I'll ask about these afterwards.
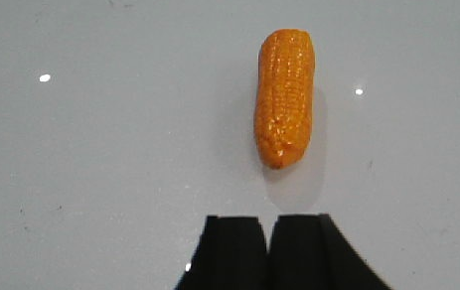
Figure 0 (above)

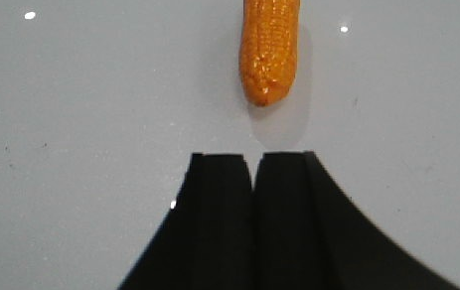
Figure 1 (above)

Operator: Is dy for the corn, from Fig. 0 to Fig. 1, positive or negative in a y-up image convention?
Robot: Positive.
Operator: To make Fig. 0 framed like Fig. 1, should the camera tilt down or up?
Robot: Down.
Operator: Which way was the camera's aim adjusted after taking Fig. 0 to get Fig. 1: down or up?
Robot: Down.
